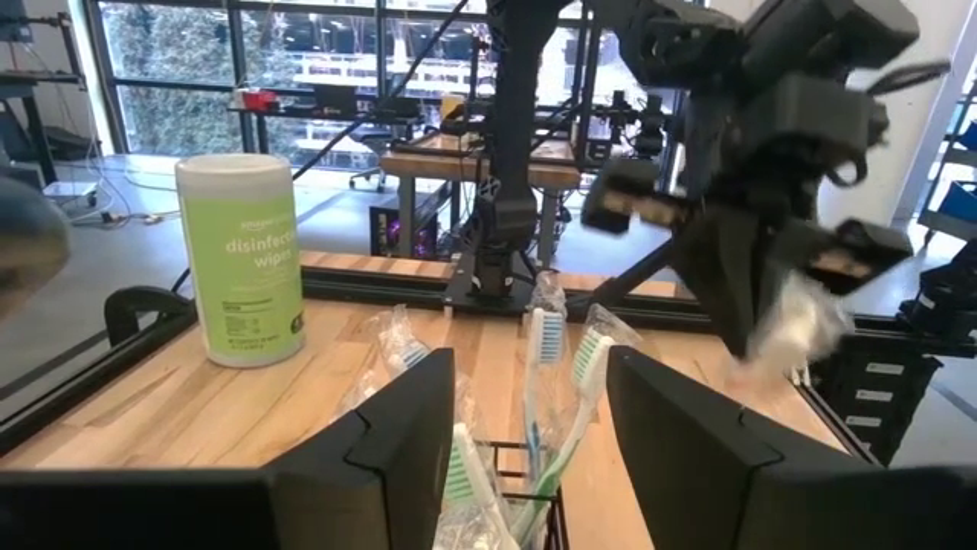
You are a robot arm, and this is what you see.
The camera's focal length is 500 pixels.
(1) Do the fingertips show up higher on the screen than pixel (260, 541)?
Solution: Yes.
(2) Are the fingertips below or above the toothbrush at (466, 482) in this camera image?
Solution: In the camera image, the fingertips are above the toothbrush at (466, 482).
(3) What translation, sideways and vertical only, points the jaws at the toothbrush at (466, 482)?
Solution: Left 1 inch, down 5 inches.
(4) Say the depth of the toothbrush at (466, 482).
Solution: 10 inches.
